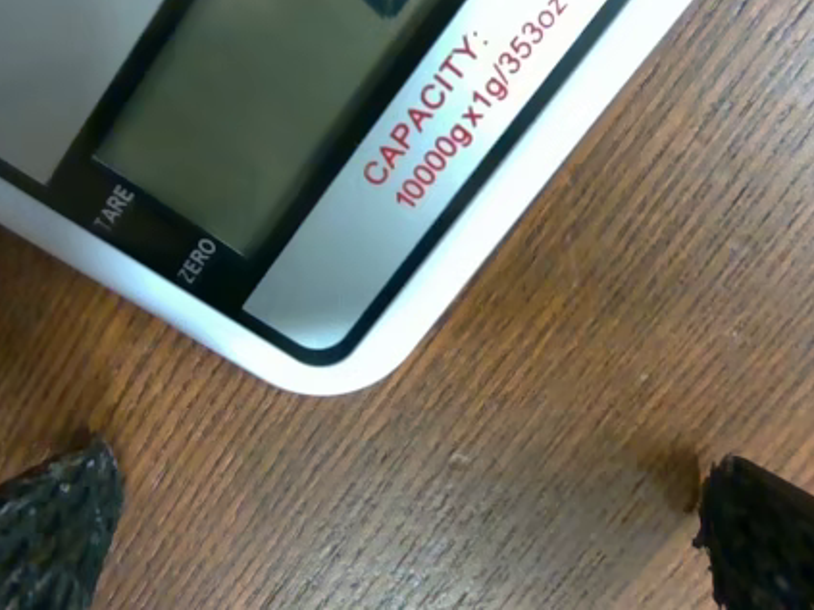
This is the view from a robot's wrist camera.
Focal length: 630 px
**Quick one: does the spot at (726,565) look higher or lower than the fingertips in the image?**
Lower

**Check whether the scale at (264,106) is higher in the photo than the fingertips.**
Yes

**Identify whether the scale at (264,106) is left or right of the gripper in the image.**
Left

